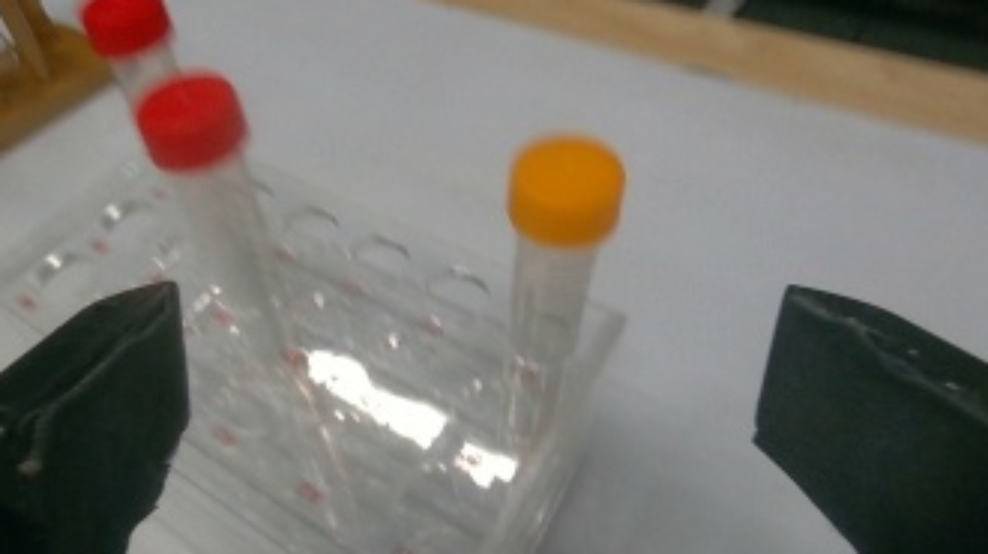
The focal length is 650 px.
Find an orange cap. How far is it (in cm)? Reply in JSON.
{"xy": [567, 181], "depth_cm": 11.6}
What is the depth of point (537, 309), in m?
0.138
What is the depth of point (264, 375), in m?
0.154
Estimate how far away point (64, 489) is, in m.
0.060
